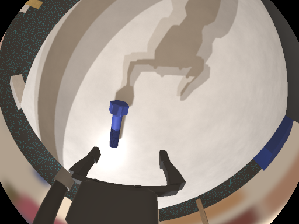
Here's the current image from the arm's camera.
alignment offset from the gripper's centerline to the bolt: left 0.022 meters / up 0.021 meters
